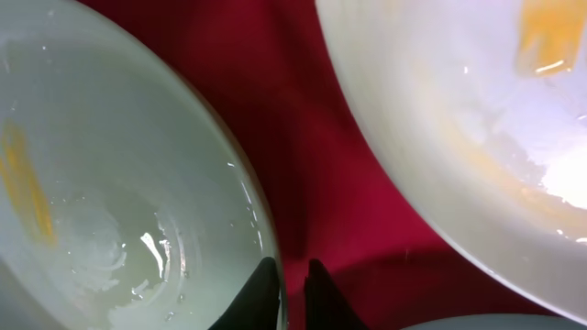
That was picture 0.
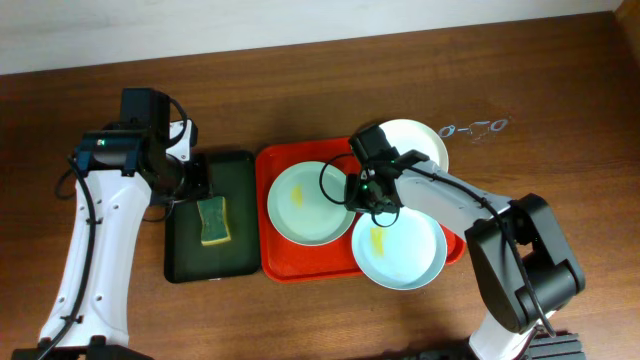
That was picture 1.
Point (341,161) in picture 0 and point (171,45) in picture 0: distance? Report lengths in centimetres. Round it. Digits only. 7
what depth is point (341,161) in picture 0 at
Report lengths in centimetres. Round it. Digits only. 10
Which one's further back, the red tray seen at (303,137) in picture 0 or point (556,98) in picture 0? red tray seen at (303,137) in picture 0
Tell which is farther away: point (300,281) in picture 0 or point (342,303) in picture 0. point (300,281) in picture 0
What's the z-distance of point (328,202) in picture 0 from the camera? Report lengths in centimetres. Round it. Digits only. 10
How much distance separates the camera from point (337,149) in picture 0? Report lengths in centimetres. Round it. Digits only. 9
